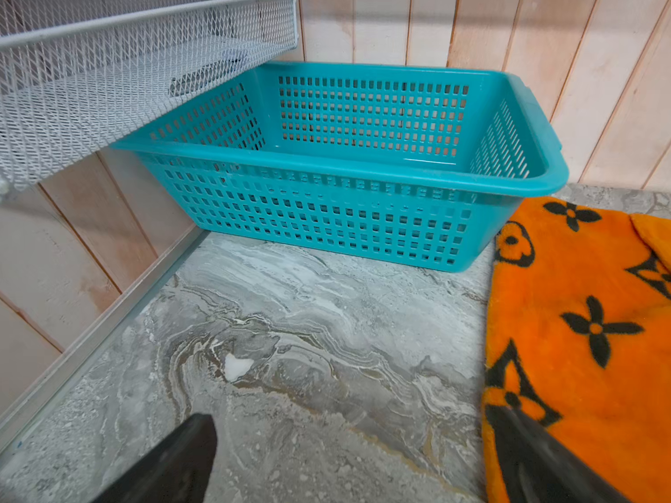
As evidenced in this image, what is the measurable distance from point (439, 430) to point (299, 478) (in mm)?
82

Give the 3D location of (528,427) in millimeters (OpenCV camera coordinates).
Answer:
(53, 45, 78)

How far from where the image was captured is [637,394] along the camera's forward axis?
17.0cm

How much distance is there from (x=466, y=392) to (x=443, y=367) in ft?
0.063

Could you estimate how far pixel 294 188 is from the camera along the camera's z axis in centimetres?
22.7

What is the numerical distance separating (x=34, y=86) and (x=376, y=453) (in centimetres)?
23.8

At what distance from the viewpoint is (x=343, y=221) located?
0.240 metres

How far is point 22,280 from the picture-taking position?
24.1 centimetres

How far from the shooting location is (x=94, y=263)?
28.7 centimetres

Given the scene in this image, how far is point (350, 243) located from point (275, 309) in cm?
8.2

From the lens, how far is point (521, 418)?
0.083 metres

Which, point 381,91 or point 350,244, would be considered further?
point 381,91

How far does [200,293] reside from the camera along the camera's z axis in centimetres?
26.4

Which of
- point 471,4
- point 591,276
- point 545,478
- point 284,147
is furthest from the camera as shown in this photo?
point 284,147

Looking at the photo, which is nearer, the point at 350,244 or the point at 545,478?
the point at 545,478

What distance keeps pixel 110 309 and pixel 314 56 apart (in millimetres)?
361

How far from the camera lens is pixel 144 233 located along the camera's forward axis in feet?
1.073

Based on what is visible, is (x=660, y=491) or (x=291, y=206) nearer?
(x=660, y=491)

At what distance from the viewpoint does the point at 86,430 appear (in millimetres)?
194

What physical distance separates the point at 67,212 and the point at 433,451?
32.2cm

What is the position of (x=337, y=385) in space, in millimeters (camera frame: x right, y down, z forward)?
(2, 82, 196)

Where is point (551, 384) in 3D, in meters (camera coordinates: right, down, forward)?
(0.138, 0.079, 0.180)

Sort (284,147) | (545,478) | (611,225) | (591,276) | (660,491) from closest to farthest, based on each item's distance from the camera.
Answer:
(545,478), (660,491), (591,276), (611,225), (284,147)
